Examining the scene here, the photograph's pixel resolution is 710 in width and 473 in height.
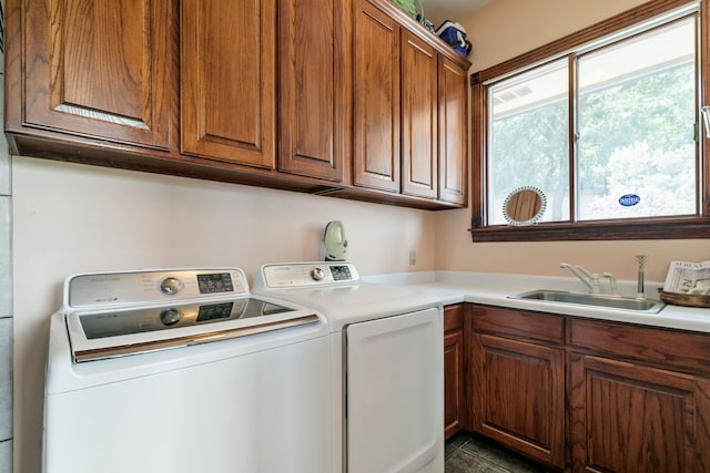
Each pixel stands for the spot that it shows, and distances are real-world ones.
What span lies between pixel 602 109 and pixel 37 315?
2871 millimetres

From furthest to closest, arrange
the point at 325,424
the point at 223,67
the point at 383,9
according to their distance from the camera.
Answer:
the point at 383,9 > the point at 223,67 > the point at 325,424

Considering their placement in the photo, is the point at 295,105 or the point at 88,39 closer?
the point at 88,39

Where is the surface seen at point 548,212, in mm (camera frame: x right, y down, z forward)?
(1251, -158, 2129)

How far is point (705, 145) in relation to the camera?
63.1 inches

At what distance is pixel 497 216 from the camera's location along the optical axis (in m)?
2.38

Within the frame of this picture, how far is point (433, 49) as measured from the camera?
7.02ft

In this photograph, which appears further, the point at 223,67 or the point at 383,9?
the point at 383,9

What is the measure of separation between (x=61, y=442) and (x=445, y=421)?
5.44 ft

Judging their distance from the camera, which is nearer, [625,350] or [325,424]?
[325,424]

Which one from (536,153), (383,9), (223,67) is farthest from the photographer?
(536,153)

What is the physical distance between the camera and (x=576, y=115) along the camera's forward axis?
203 cm

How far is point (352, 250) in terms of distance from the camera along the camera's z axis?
2057 mm

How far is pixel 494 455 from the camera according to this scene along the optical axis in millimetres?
1763

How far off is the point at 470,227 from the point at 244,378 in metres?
2.02

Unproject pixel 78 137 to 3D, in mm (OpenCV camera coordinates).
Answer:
(-832, -297, 991)

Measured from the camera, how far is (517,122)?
7.61 feet

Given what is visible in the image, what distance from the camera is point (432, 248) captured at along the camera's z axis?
264 centimetres

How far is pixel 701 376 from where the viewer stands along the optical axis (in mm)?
1197

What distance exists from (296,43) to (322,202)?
31.7 inches

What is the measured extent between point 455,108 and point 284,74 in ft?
4.59

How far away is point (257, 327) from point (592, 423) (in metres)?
1.52

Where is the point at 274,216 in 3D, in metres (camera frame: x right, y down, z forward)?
(-0.42, -0.10, 1.73)
